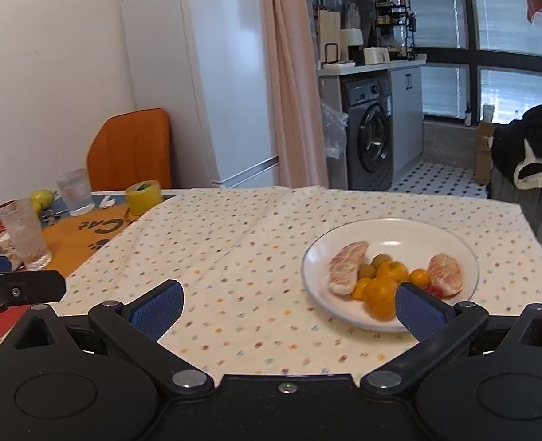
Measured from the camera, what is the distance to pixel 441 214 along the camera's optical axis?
0.506 m

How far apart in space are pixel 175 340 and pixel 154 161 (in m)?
0.980

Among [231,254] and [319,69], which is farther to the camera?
[319,69]

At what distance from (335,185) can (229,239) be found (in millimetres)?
1386

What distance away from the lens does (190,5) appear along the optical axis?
92.4cm

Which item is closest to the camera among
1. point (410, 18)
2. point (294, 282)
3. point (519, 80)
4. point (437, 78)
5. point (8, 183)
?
point (294, 282)

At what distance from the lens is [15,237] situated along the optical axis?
0.479m

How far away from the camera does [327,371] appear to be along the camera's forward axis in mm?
288

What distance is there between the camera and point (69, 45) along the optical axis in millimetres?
1094

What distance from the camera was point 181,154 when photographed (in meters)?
1.275

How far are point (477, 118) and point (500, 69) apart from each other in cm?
47.9

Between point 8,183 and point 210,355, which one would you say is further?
point 8,183

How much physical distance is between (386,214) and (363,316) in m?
0.248

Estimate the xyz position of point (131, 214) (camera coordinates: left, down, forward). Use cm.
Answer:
(31.0, -1.0, 69.2)

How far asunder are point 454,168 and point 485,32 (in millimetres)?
1205

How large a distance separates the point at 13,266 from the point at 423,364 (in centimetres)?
72.5

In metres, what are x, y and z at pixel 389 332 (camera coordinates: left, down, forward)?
(-0.119, 0.115, 0.310)

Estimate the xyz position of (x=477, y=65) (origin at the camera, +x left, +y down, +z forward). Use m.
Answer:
(-1.673, -1.246, 2.089)

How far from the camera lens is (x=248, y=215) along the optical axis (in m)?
0.605

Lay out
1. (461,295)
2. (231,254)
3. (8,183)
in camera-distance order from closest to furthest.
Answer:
(461,295) → (231,254) → (8,183)

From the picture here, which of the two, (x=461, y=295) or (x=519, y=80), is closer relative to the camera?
(x=461, y=295)

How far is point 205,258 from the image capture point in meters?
0.490

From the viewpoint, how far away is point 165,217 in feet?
2.063
